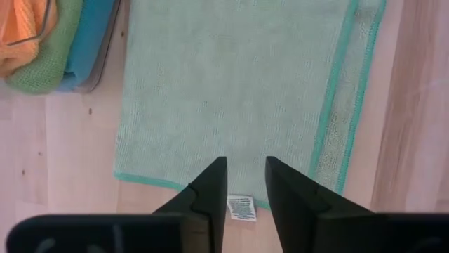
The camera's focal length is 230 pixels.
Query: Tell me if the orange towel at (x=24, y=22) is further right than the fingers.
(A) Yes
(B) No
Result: B
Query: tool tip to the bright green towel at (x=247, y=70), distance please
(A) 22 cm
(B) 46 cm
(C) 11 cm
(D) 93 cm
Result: C
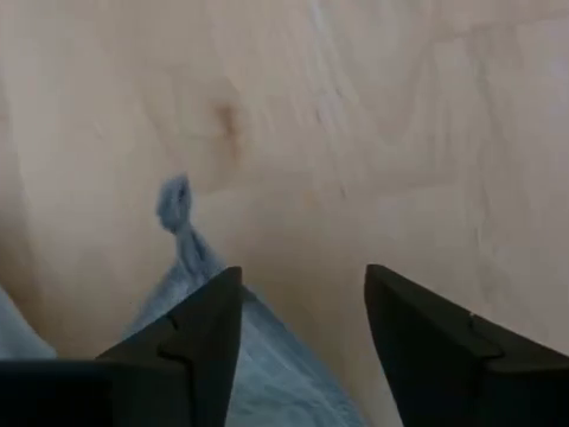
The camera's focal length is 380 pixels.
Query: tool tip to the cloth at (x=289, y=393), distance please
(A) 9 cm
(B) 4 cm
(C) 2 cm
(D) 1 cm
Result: B
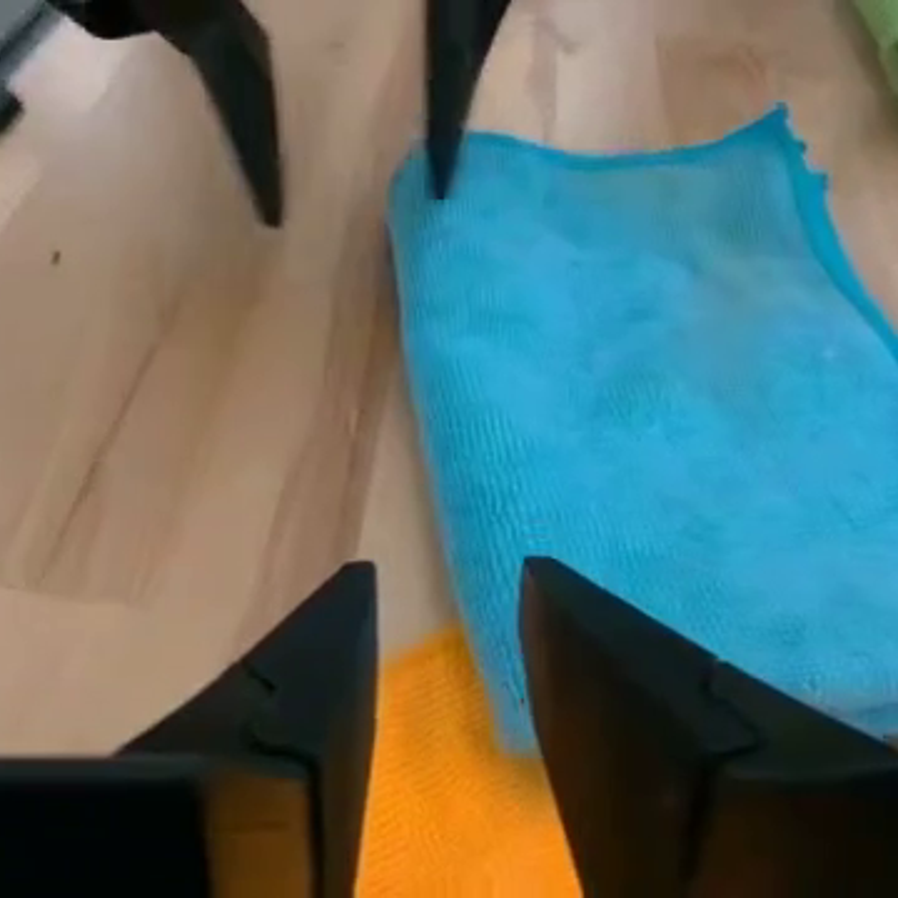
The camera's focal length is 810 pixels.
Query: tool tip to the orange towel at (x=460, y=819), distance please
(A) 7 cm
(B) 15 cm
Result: A
